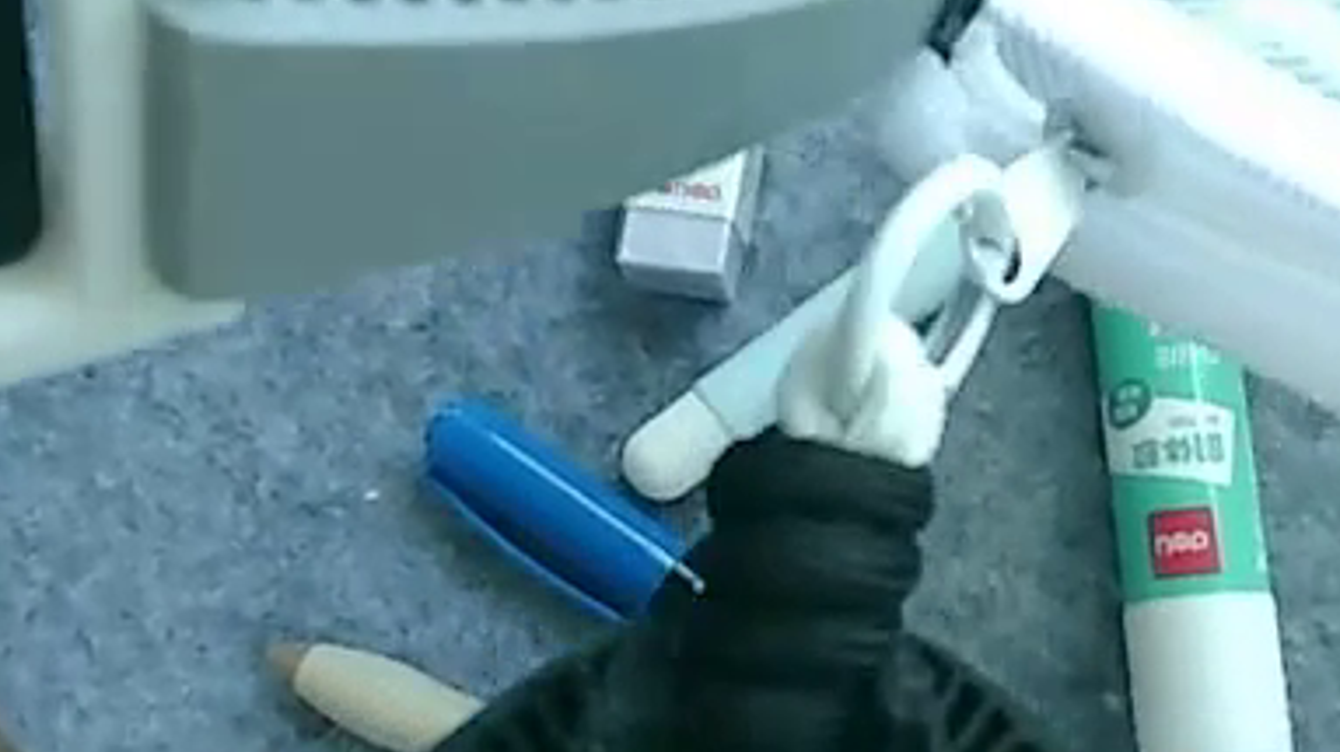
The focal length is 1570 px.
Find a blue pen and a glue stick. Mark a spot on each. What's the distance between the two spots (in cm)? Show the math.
Blue pen: pixel (575, 533), depth ≈ 21.3 cm
Glue stick: pixel (1205, 659), depth ≈ 19.9 cm
Difference in the image plane ≈ 8.3 cm
Depth difference = 21.3 - 19.9 = 1.4 cm
Straight-line distance = sqrt(difference in the image plane^2 + depth difference^2) = sqrt(8.3^2 + 1.4^2) = 8.4 cm
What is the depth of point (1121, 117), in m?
0.14
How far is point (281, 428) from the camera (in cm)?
22.7
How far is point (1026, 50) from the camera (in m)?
0.14
